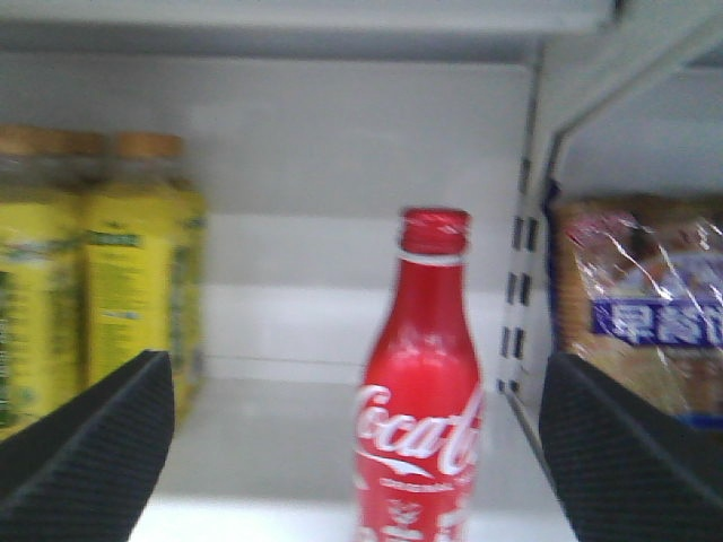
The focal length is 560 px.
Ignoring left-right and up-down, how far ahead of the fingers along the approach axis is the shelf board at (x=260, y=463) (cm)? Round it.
Depth-wise, along the approach, the shelf board at (x=260, y=463) lies in front of the fingers by 19 cm.

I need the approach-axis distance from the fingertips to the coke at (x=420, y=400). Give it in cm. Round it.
In the pointing direction, the distance still to close between the jaws and the coke at (x=420, y=400) is 8 cm.

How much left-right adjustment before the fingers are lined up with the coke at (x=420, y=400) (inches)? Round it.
Measured left/right from the fingertips, the coke at (x=420, y=400) sits 1 in right.

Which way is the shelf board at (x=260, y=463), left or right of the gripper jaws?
To center on the shelf board at (x=260, y=463), the arm must translate left.

